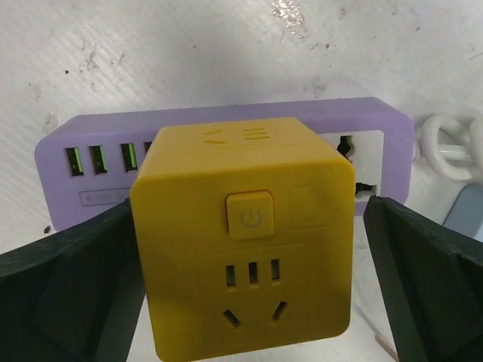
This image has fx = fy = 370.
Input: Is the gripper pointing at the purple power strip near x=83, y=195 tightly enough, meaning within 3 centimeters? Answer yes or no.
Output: no
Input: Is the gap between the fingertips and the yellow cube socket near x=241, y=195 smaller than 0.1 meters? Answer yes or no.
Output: yes
